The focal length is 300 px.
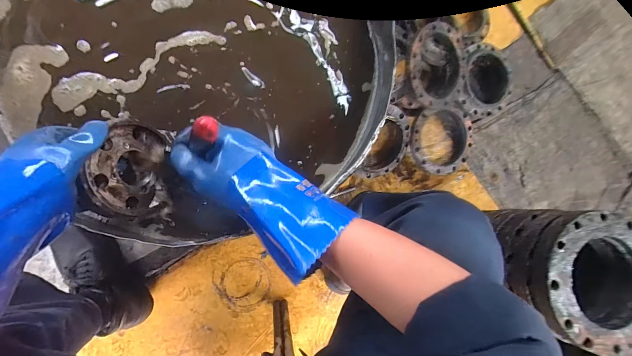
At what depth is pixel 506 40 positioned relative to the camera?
1.023 meters

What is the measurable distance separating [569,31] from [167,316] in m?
1.634

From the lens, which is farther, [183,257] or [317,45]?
[183,257]

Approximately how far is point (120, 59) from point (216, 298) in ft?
1.789

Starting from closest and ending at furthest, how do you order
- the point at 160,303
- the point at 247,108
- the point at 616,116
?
the point at 247,108 < the point at 160,303 < the point at 616,116

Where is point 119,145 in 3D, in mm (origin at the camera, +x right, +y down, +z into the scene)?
(-248, -41, 378)

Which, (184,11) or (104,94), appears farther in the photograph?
(184,11)

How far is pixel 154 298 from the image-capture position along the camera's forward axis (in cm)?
69.1

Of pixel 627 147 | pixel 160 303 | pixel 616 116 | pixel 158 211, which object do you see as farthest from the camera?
pixel 627 147

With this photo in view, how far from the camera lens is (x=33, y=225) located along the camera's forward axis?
0.862 feet

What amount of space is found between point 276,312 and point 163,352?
10.84 inches

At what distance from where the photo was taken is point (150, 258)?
681 mm

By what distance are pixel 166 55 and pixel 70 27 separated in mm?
137

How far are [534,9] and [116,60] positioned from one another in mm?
1281

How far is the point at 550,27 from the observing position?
1.107 m

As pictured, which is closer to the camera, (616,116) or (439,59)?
(439,59)

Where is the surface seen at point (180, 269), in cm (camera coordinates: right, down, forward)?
(-32.3, 21.7, 71.2)

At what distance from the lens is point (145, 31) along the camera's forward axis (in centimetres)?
44.9

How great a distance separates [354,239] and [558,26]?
1.367 m

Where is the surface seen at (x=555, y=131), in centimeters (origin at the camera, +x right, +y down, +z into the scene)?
(83.5, -16.2, 104.4)

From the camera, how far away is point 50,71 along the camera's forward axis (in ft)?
1.378

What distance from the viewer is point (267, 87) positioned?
47.0 cm

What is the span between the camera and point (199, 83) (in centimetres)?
45.4
